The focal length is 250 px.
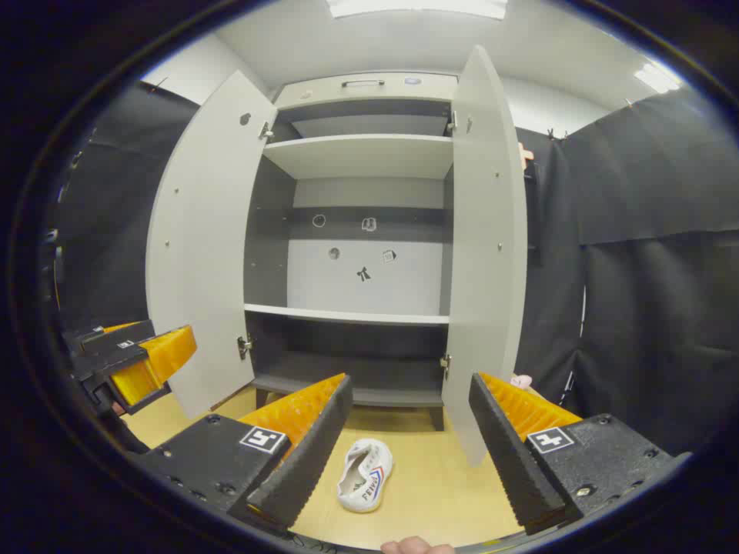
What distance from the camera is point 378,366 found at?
641mm

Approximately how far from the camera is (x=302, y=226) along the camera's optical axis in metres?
0.798

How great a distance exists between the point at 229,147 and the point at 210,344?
17.45 inches

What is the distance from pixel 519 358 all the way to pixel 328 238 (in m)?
0.973

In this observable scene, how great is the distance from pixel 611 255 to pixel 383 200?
3.157 ft

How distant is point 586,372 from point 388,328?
0.999 m

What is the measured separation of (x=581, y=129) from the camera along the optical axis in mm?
674

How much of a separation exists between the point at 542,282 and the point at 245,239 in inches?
43.97

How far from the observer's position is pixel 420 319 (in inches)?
18.18

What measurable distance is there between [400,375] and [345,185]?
2.253 feet

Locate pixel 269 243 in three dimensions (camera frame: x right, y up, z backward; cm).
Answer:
(-29.1, 10.8, -66.4)

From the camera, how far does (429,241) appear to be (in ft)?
2.429

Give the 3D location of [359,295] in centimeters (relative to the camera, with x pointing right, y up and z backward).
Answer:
(-3.1, -6.7, -77.3)

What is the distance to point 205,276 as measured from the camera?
39.1 centimetres

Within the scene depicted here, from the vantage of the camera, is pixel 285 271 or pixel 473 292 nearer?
pixel 473 292

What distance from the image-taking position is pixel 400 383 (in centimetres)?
53.5

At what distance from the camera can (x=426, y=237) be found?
742 mm

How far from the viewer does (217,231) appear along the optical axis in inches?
16.38

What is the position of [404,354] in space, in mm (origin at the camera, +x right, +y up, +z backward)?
(103, -271, -723)

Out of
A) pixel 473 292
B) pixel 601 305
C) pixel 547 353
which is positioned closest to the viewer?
pixel 473 292

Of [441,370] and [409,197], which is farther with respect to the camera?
[409,197]

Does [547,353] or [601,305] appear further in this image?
[547,353]

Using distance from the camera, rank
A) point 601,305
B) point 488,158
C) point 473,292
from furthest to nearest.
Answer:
1. point 601,305
2. point 473,292
3. point 488,158
